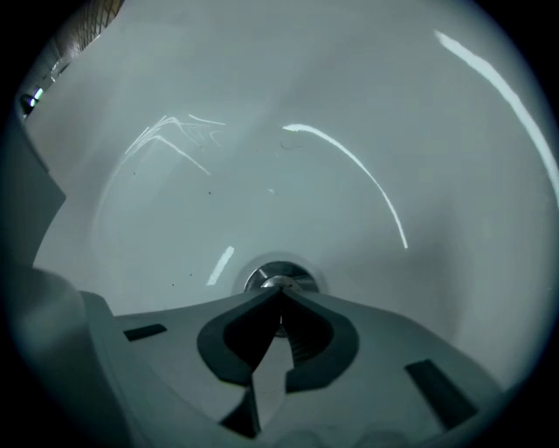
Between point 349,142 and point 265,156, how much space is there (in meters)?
0.092

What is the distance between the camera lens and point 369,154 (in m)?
0.114

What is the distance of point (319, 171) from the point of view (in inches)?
4.97

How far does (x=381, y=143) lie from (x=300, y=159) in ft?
0.303

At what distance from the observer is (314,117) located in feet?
0.407

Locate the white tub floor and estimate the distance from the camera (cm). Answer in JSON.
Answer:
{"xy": [349, 131], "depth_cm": 11.6}

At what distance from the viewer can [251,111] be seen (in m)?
0.137

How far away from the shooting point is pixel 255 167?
132 millimetres

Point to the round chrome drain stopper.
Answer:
(278, 276)

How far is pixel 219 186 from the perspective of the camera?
13.2cm

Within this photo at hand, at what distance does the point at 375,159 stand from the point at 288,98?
12.4 cm

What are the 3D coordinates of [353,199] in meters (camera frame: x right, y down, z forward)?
(0.072, -0.021, 0.119)

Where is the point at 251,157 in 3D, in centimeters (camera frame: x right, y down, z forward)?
(-3.0, -6.9, 13.4)

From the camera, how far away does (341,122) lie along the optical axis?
11.8 centimetres

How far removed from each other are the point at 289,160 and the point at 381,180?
0.326 feet

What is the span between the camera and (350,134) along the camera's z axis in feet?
0.382
